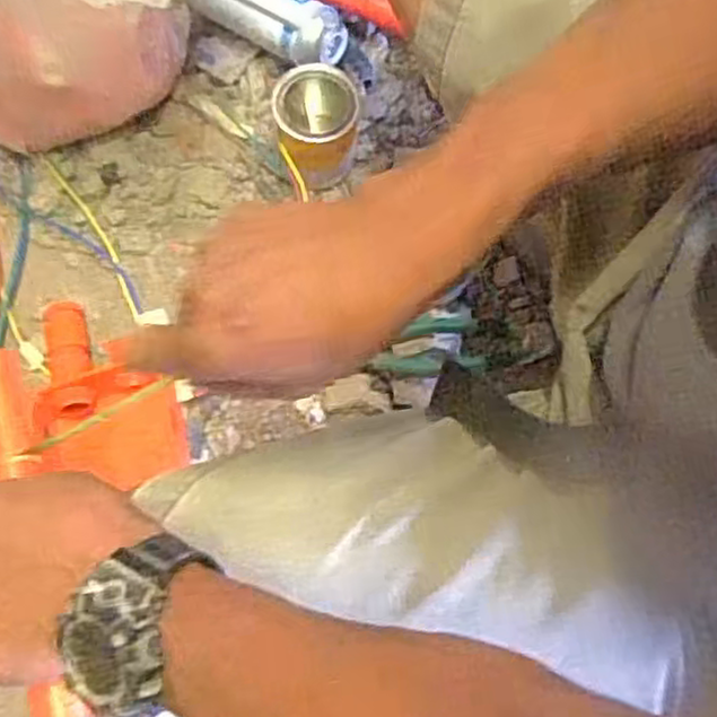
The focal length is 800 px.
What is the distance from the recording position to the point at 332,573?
399mm

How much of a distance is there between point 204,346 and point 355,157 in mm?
553

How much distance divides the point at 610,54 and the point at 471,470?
0.227 m

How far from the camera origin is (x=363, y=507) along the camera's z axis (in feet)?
1.391

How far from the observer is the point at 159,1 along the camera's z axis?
1.916ft

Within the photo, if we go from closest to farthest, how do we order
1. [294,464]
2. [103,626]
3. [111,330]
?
[103,626]
[294,464]
[111,330]

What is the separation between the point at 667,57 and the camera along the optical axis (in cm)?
33.3

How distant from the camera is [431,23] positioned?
19.74 inches

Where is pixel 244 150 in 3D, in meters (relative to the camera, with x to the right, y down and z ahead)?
(-0.123, -0.223, 0.846)

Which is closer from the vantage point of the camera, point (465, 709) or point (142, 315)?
point (465, 709)

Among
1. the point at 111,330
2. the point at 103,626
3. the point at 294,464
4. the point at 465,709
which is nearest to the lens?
the point at 465,709

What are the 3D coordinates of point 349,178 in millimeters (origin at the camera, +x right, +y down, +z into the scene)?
(-10, -190, 839)

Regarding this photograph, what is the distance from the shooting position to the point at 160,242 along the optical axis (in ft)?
2.712

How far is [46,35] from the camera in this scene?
0.688 metres

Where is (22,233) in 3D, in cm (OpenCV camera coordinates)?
(-34.9, -13.1, 82.2)

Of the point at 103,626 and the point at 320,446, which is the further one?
the point at 320,446

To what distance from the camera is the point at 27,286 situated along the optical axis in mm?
803

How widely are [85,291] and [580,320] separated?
0.519 meters

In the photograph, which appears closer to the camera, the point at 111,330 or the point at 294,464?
the point at 294,464

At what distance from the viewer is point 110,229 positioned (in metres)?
0.823

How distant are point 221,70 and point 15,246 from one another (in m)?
0.292

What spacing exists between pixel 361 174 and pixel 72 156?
12.21 inches

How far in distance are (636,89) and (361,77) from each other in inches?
21.97
